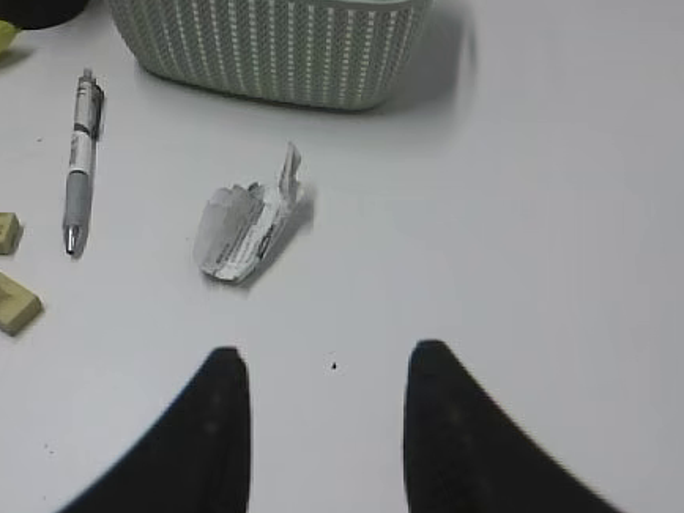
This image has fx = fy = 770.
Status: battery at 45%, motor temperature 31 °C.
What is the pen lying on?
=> The pen is lying on a white surface.
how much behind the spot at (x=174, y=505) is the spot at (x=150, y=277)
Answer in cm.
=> 32.2 centimeters.
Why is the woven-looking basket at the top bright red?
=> It isn't red; it's greyish green.
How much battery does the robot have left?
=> The battery is at 45%.
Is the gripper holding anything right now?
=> No, it's holding nothing.
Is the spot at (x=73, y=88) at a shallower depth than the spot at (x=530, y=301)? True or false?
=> False.
